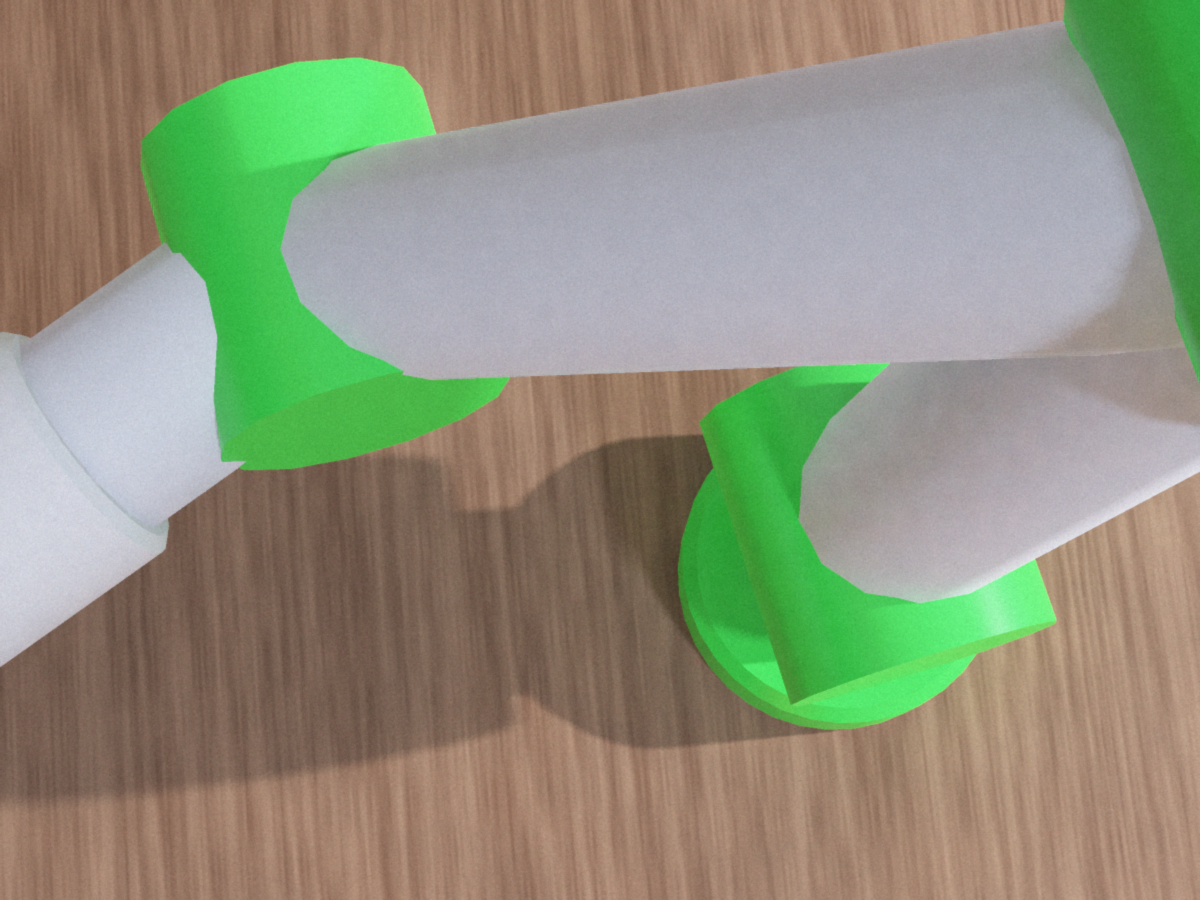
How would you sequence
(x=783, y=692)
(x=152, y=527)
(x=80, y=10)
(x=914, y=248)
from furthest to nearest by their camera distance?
(x=80, y=10) > (x=783, y=692) > (x=152, y=527) > (x=914, y=248)

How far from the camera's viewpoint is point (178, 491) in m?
0.490

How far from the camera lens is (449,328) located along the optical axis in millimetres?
430

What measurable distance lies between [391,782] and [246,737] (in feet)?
0.152

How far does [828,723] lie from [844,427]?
15.1 cm

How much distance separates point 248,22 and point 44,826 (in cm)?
26.5

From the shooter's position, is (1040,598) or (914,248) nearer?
(914,248)

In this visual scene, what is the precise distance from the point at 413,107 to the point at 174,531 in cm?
19.8

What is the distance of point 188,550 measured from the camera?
63.2 cm

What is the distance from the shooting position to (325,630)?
628 mm

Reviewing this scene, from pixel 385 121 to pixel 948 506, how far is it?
0.531 feet

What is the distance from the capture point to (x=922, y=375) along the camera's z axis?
0.419 m

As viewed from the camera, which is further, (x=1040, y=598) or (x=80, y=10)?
(x=80, y=10)

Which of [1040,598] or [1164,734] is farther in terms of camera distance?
[1164,734]

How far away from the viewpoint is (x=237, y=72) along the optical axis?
665mm

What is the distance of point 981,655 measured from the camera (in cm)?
62.8

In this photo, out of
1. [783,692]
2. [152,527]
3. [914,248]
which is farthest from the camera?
[783,692]

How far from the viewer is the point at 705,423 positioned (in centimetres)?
53.5

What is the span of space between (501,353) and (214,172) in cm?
9.3

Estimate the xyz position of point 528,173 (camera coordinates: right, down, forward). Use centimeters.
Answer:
(-1.4, -5.5, 40.4)

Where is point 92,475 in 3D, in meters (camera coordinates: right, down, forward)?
(-0.119, 0.006, 0.477)

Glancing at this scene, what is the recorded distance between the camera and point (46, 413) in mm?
475

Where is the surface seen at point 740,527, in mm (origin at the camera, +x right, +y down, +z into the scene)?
(36, 20, 529)
